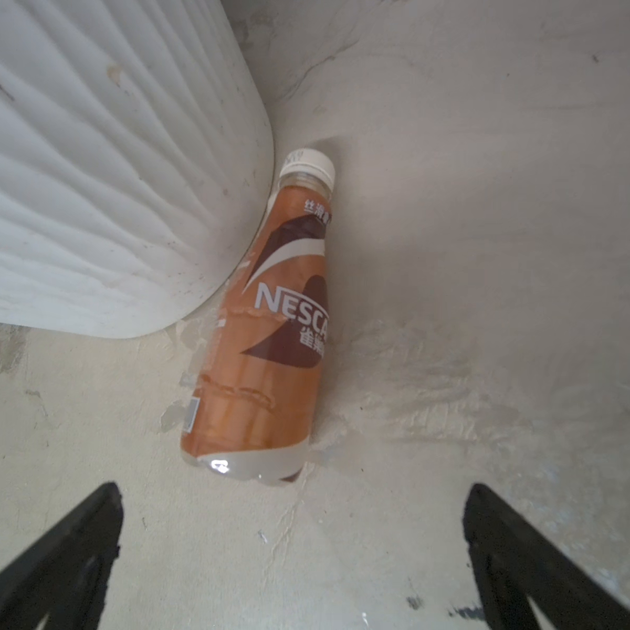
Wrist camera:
Query: For reaching the orange-labelled bottle, does the white ribbed bin seen at (35, 158) go up or down in the picture?
Options: up | down
Result: down
Query: Would a person carrying the orange-labelled bottle over to the white ribbed bin seen at (35, 158) have to move it toward the right or the left side of the photo?
Options: right | left
Result: left
Query: Is the orange-labelled bottle too wide for the fingers, given they open to 10 centimetres?
Options: No | Yes
Result: No
Query: From the white cap seen at (305, 160), which vertical direction in the image leads to the orange-labelled bottle? Say up or down.
Options: up | down
Result: down
Query: Seen from the wrist camera, is moving the white cap seen at (305, 160) toward the white ribbed bin seen at (35, 158) a move to the right or to the left?
Options: right | left
Result: left
Query: Moving the white ribbed bin seen at (35, 158) so it sits at the white cap seen at (305, 160): farther from the camera, or closer to the camera?
Options: farther | closer
Result: farther
